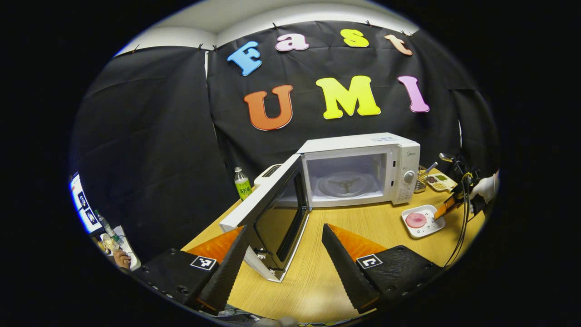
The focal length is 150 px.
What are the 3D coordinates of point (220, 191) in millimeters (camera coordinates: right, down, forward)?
(-465, 194, 881)

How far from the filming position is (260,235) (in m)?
0.18

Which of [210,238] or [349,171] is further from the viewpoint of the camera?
[349,171]

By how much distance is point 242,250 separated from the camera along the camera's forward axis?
10.9 cm

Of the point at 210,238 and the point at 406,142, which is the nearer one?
the point at 406,142

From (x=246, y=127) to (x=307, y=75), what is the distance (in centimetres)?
51.7

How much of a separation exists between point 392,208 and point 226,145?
0.96m

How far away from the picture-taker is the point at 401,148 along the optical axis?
33.2 cm

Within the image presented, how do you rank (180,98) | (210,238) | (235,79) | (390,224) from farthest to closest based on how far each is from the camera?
(235,79), (180,98), (210,238), (390,224)

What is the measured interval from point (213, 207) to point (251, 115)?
2.346 ft

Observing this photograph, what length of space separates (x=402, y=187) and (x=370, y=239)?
0.22 metres

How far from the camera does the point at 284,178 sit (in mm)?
298

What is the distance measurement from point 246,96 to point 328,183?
0.73 m

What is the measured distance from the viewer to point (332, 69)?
0.65m

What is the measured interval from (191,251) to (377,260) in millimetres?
138

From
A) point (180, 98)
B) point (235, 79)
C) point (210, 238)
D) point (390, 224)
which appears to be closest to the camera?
point (390, 224)

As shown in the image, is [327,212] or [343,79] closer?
[327,212]

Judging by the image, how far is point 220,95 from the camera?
2.501ft

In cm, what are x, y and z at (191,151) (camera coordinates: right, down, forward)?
(-58.9, -9.8, 72.1)

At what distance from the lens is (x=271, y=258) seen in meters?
0.20

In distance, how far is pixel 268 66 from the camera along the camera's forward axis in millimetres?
693

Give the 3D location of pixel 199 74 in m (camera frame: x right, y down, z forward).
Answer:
(-0.618, -0.701, 0.644)

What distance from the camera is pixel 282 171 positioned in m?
0.31
